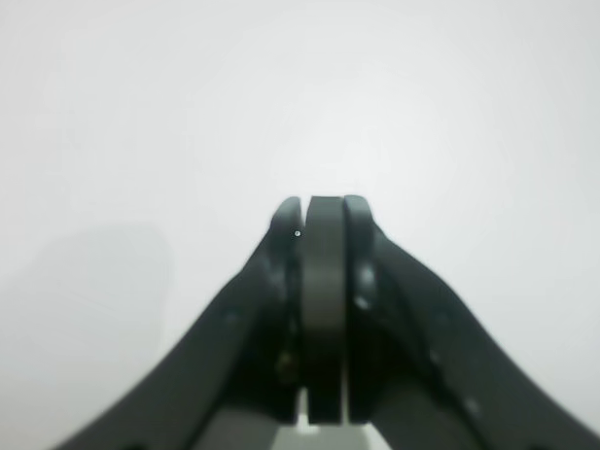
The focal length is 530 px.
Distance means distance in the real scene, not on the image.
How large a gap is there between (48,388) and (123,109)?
0.098 m

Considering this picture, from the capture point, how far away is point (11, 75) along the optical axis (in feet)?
0.644

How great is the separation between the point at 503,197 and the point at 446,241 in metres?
0.026

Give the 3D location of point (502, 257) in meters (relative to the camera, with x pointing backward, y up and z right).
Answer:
(-0.180, -0.011, 0.071)

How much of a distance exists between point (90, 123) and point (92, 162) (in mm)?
13

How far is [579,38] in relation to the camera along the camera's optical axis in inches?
7.40

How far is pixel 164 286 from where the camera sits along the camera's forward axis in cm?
18.9

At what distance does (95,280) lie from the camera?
0.191 m

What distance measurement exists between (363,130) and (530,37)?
2.77 inches

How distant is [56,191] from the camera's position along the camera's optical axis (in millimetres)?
193

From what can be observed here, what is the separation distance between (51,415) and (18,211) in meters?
0.070

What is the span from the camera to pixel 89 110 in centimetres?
19.5

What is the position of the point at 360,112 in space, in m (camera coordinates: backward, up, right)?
(-0.189, 0.039, 0.022)

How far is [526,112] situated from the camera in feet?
0.609

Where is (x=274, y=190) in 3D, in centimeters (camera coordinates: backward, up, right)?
(-18.9, 1.1, -0.8)

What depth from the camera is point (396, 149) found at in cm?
18.6

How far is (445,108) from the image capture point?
187 mm

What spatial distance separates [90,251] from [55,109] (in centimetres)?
4.9
